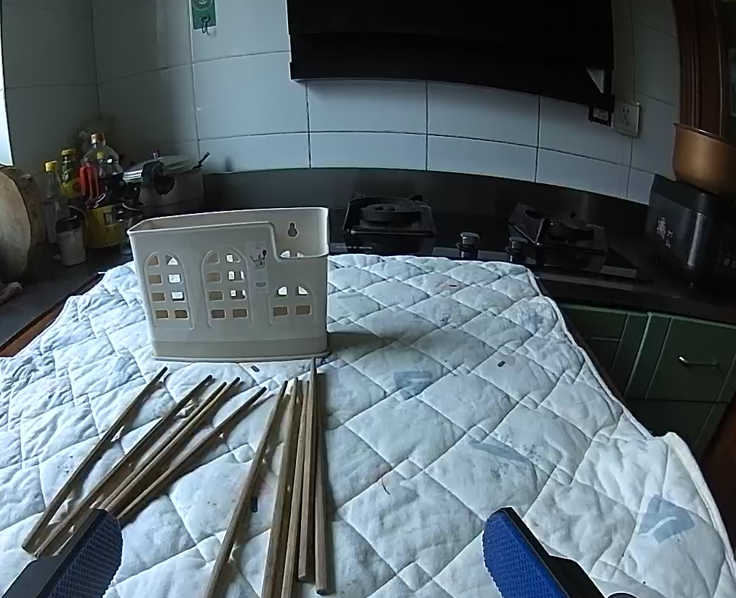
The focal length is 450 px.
depth from camera for point (122,278)
A. 16.8 cm B. 33.8 cm C. 68.1 cm D. 8.3 cm
Answer: C
Where along the depth axis is point (288,123), counting from the camera?
A. 195.6 cm B. 120.1 cm C. 518.5 cm D. 318.5 cm
Answer: B
Between point (586,188) and point (155,28), what's the distance?
A. 374.6 cm B. 135.7 cm C. 81.6 cm D. 225.5 cm
Answer: B
How far away does point (1,100) sit from the point where this was shot?
A. 72.9 cm B. 41.2 cm
Answer: A
Point (281,411): less than 90 cm from camera?
A. No B. Yes
Answer: B
